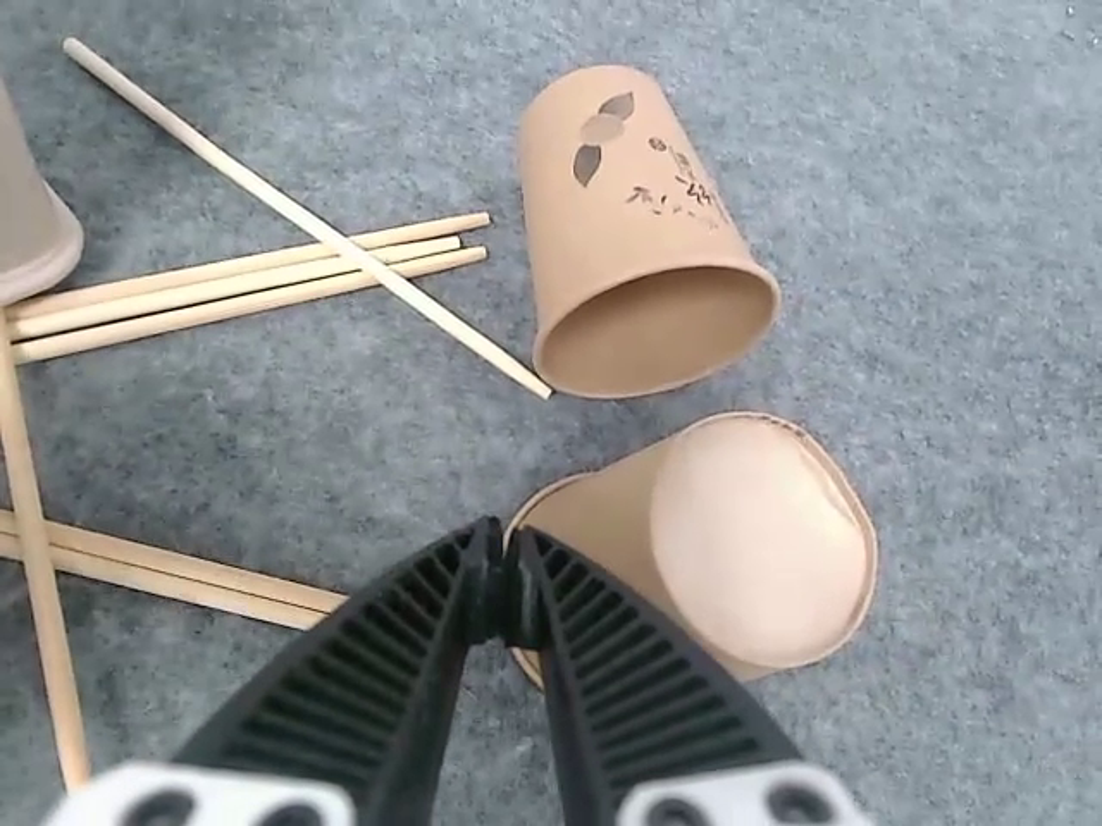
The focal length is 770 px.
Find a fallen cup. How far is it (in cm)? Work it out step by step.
Location: (739, 544)
Endpoints: (628, 456), (864, 617)
Size in the image = √((864 − 628)² + (617 − 456)²) = 286 px
Actual size ≈ 6.0 cm
Distance = focal length × actual size ÷ size in the image = 770 × 6.0 ÷ 286 = 16.2 cm
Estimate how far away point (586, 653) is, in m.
0.10
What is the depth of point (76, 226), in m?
0.22
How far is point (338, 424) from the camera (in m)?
0.23
